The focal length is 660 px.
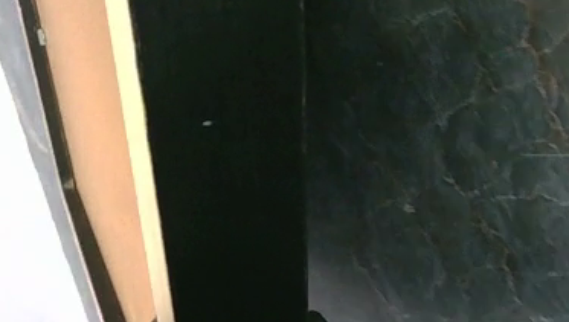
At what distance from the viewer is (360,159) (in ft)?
0.69

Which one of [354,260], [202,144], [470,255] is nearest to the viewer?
[202,144]

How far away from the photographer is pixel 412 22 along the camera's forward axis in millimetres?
176

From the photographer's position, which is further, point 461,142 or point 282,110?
point 461,142

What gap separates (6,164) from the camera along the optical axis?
0.60 meters

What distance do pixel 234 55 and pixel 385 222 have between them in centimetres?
13.7

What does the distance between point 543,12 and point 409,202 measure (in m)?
0.07

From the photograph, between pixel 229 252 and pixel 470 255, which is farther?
pixel 470 255

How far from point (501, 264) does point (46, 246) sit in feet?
1.77

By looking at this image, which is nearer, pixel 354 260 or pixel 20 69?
pixel 354 260

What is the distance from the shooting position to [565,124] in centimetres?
14.9

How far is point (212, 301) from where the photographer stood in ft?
0.31

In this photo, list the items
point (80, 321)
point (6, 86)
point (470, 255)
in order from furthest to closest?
point (80, 321) → point (6, 86) → point (470, 255)

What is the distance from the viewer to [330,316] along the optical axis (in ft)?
0.83

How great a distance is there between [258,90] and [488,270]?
0.12 metres

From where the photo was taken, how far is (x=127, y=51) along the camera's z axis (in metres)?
0.08

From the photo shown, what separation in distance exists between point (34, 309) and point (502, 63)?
1.903 ft

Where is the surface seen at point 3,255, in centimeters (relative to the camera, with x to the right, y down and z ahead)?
(-26.7, 8.9, 60.7)

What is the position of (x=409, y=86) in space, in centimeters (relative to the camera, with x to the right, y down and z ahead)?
(3.3, -2.0, 18.4)

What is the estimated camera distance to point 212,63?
81mm

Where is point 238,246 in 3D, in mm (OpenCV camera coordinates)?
(-6, 12, 91)

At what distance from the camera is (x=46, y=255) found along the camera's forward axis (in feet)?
2.06

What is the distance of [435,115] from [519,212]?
0.03 metres
